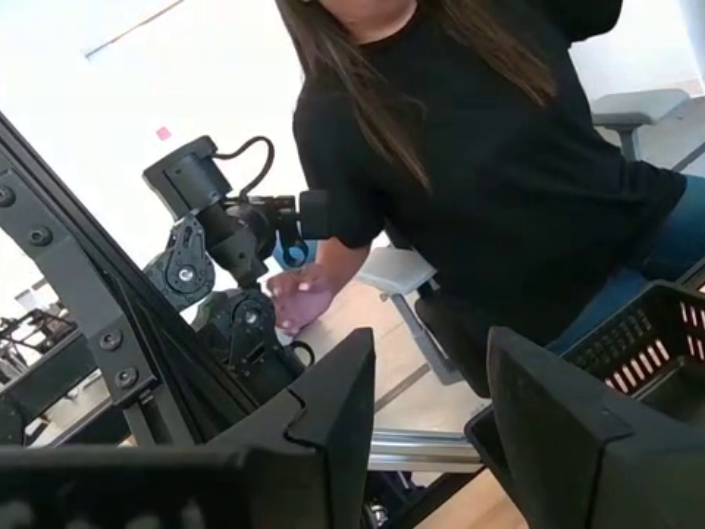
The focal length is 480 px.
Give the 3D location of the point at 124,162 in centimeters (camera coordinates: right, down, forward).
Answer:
(-116.8, -52.5, 254.0)

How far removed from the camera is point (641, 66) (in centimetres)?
280.6

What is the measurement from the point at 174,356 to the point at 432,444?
18.6cm

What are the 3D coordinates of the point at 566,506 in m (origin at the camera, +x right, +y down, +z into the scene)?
(0.031, 0.035, 0.067)

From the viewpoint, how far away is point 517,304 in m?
0.536

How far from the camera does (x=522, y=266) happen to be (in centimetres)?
52.0

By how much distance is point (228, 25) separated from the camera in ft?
8.424

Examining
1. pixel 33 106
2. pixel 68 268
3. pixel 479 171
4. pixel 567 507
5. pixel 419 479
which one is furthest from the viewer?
pixel 33 106

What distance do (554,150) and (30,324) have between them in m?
2.600

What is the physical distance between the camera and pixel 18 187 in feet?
0.651

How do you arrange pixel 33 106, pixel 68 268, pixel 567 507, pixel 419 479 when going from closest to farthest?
pixel 567 507 < pixel 68 268 < pixel 419 479 < pixel 33 106

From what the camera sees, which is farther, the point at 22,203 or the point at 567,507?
the point at 22,203

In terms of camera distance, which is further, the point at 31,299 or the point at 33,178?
the point at 31,299

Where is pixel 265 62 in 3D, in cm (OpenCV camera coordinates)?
(-46.7, -109.5, 262.3)

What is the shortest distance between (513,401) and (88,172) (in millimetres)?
2819

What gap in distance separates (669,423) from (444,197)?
455 mm

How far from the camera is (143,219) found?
256.5cm

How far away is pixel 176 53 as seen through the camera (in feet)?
8.373

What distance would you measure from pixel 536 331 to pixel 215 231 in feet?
1.205

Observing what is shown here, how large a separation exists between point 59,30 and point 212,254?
8.467 feet

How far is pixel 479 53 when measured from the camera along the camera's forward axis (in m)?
0.484

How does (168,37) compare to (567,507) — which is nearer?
(567,507)

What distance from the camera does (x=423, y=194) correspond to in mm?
509
